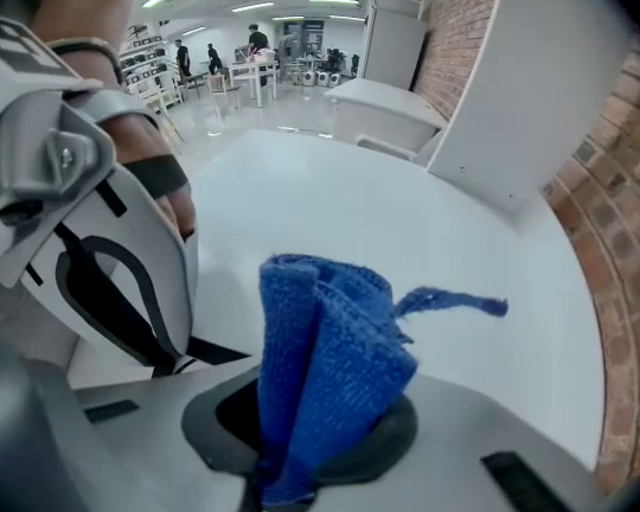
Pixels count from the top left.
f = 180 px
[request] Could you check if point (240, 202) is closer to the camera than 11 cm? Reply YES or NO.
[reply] NO
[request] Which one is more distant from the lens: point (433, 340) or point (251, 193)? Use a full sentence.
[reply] Of the pair point (433, 340) and point (251, 193), the one farther out is point (251, 193).
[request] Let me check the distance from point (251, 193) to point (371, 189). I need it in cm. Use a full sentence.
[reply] Going straight from point (251, 193) to point (371, 189) covers 16.0 cm.
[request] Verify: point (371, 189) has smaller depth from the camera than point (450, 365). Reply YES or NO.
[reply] NO
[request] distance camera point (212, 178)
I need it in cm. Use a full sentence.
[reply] Measured from the camera, point (212, 178) is 22.2 cm away.
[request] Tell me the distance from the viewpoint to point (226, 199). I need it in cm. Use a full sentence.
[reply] Seen from the camera, point (226, 199) lies at a depth of 20.0 cm.
